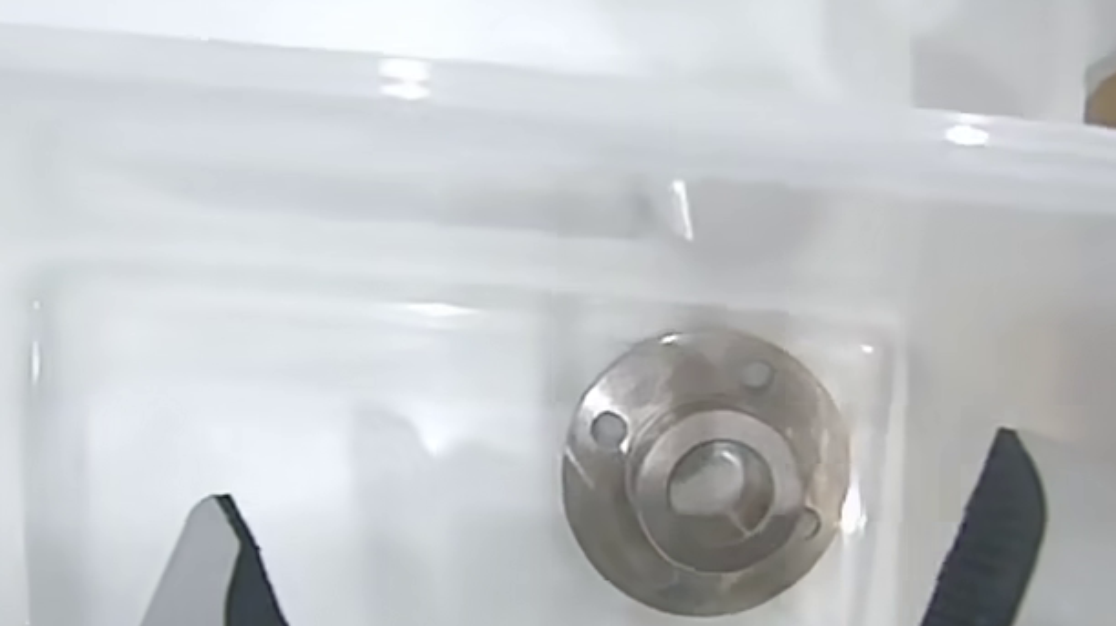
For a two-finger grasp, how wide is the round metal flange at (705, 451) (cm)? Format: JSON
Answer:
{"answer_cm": 6.0}
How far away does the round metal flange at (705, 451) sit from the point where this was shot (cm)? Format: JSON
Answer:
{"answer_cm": 18.4}
